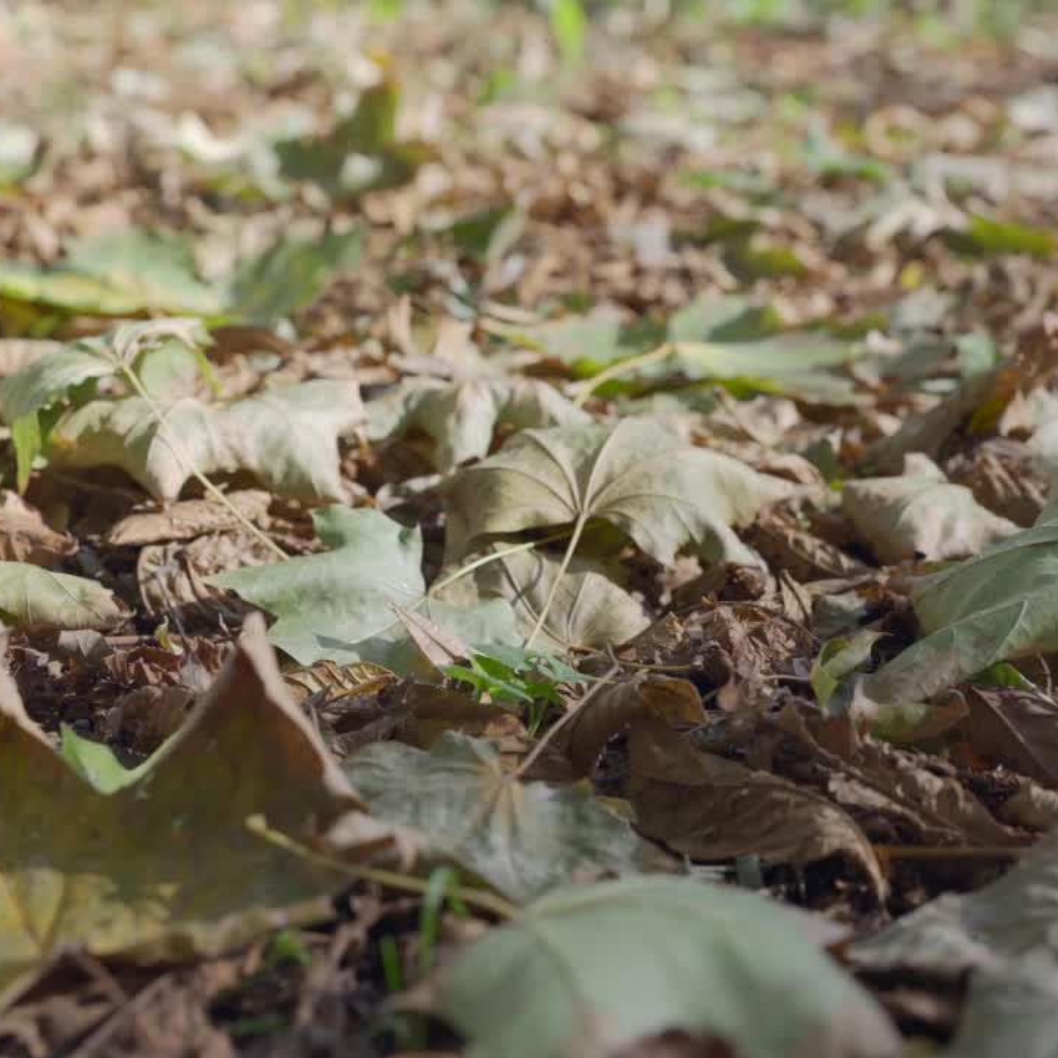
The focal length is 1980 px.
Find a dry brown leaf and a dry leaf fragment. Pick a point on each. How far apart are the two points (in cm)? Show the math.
Dry brown leaf: pixel (734, 808), depth ≈ 43.6 cm
Dry leaf fragment: pixel (31, 855), depth ≈ 40.5 cm
Offset in the image plane ≈ 15.1 cm
Depth offset = 43.6 − 40.5 = 3.1 cm
Distance = √(offset in the image plane² + depth offset²) = √(15.1² + 3.1²) = 15.4 cm
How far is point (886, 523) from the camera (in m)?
0.57
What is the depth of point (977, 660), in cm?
46.7
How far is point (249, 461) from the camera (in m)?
0.58
